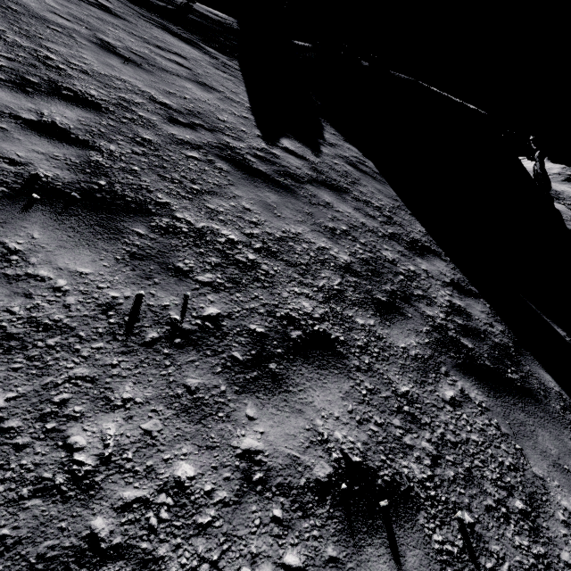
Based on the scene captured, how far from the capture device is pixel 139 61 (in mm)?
5941

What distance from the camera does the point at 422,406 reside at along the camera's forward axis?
2.45m

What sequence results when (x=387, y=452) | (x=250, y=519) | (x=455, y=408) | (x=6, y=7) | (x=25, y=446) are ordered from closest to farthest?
(x=25, y=446) < (x=250, y=519) < (x=387, y=452) < (x=455, y=408) < (x=6, y=7)

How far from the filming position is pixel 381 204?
20.2ft

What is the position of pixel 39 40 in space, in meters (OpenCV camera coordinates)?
(-3.77, -3.76, 4.38)

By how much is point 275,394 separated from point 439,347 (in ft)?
7.28

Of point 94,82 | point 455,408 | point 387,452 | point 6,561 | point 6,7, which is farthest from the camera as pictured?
point 6,7

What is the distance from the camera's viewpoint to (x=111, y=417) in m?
1.44

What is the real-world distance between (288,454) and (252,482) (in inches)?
10.4

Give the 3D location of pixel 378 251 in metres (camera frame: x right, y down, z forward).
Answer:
(1.43, -0.53, 4.37)

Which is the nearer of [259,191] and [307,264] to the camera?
[307,264]

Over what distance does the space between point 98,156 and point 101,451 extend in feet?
9.35

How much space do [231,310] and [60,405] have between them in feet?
3.84

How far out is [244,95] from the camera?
782cm

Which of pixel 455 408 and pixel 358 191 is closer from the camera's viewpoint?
pixel 455 408

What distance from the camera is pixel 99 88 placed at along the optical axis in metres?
4.07

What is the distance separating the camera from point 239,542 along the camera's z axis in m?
1.32

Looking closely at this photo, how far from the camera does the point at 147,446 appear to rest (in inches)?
55.9

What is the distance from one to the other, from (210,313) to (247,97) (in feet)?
25.3

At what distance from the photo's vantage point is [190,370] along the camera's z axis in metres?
1.79

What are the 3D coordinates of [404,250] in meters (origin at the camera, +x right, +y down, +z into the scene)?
(2.04, -0.60, 4.88)

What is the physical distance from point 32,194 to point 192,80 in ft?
19.6

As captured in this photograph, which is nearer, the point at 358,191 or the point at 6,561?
the point at 6,561
